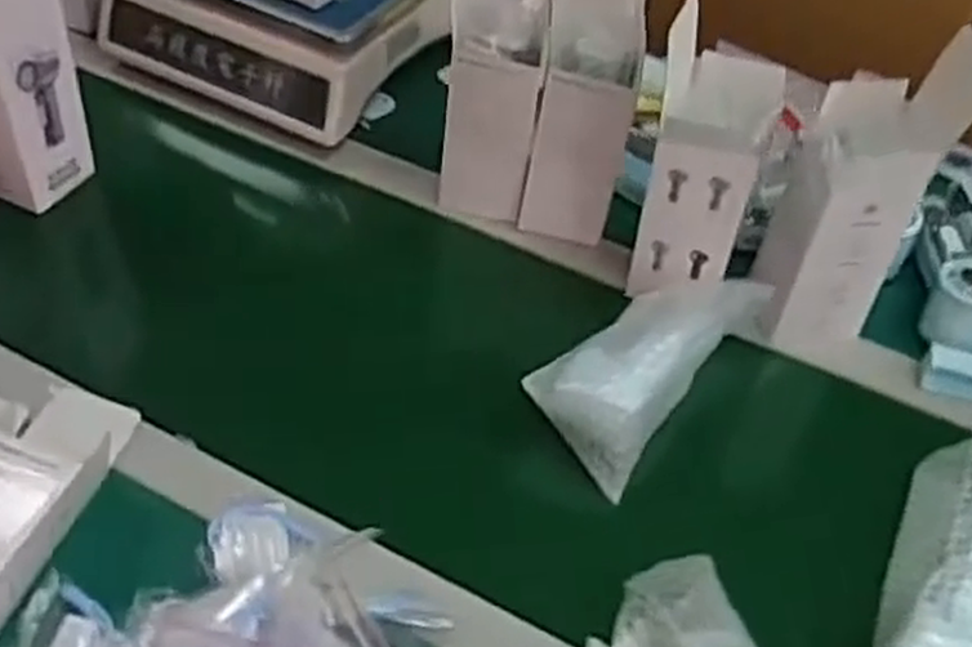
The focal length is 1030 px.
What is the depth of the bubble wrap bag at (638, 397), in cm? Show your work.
Edge pixels: (763, 283), (603, 496)
Physical span: about 19.6 cm
Span in pixels = sqrt((763 - 603)^2 + (496 - 283)^2) = 266 px
Depth = focal length * physical span / span in pixels = 1030 * 19.6 / 266 = 75.9 cm
